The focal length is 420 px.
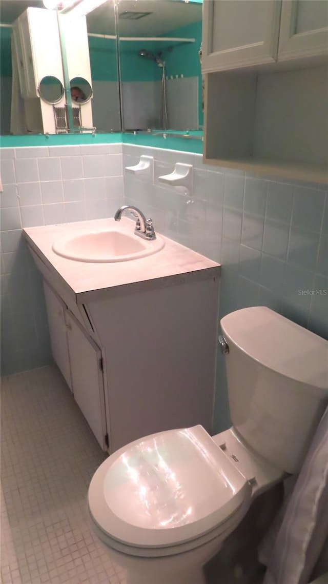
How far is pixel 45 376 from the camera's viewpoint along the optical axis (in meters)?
2.36

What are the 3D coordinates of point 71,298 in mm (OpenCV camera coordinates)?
(-315, 21, 1434)

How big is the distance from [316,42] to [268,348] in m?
0.70

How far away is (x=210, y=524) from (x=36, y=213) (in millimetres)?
1607

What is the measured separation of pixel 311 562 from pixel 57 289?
4.01 feet

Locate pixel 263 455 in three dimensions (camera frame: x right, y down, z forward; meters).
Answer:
(0.28, 0.47, 1.21)

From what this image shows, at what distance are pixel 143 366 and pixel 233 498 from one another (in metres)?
0.63

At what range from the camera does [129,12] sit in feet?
6.13

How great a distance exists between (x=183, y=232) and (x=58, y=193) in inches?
28.6

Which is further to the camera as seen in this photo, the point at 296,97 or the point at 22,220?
the point at 22,220

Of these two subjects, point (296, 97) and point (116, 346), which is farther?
point (116, 346)

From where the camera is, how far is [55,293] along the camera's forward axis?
1892 millimetres

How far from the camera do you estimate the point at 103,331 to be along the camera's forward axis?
4.81ft

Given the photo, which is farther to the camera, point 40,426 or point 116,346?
point 40,426

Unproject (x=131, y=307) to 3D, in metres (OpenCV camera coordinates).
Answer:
(-0.11, 0.05, 1.49)

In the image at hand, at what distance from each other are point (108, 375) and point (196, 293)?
1.46ft

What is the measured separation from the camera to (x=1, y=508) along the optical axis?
1587 mm

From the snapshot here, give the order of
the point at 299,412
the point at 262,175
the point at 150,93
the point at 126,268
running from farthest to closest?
the point at 150,93, the point at 126,268, the point at 262,175, the point at 299,412

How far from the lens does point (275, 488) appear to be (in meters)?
1.31

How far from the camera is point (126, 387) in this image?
1.60 meters

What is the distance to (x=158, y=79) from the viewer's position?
1.83 m

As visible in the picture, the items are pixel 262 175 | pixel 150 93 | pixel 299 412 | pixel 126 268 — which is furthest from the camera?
pixel 150 93

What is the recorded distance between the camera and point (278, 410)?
3.59 feet
